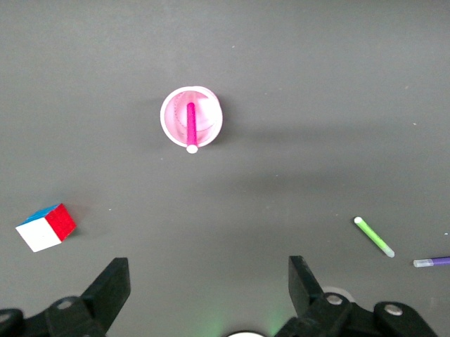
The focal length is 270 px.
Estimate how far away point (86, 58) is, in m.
0.46
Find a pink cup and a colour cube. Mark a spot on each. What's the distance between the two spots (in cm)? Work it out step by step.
Pink cup: pixel (208, 121), depth ≈ 49.5 cm
Colour cube: pixel (47, 227), depth ≈ 50.0 cm
Offset across the image ≈ 35.6 cm
Depth offset = 50.0 − 49.5 = 0.5 cm
Distance = √(offset across the image² + depth offset²) = √(35.6² + 0.5²) = 35.6 cm
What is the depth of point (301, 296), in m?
0.12
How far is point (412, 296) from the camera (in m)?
0.65
